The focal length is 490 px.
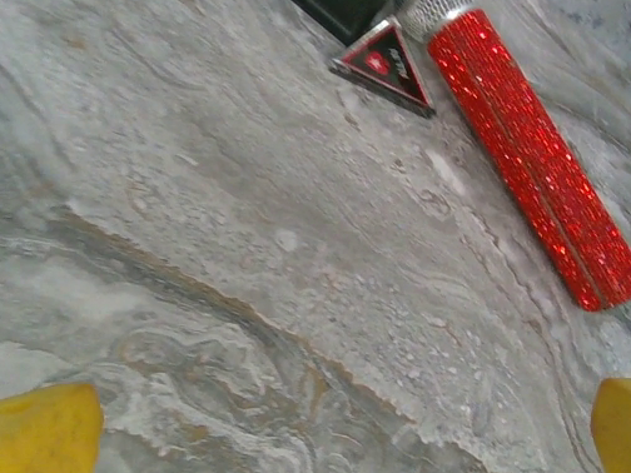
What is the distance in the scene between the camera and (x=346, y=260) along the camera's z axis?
225 mm

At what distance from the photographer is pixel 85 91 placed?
19.8 cm

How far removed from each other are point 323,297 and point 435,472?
0.09 m

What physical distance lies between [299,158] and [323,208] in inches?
1.06

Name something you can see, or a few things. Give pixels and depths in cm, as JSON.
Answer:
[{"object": "glittery red stick", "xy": [532, 162], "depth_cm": 26.7}, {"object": "small red triangle", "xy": [383, 64], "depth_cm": 27.6}]

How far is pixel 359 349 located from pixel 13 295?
0.427 feet

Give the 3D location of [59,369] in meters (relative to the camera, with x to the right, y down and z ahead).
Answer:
(-0.082, 0.043, 0.160)

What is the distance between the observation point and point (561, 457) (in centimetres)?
24.0

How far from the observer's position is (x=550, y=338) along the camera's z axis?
267 mm

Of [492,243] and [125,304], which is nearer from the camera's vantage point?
[125,304]

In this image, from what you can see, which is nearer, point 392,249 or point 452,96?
point 392,249

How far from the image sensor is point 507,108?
269 mm

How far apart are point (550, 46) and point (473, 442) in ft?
1.08

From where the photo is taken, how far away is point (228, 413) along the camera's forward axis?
179 mm

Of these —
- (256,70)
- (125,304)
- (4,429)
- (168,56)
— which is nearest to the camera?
(4,429)

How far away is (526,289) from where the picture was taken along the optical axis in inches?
10.72

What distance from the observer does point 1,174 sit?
173mm

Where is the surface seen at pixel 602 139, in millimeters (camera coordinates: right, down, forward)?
(228, -77, 376)
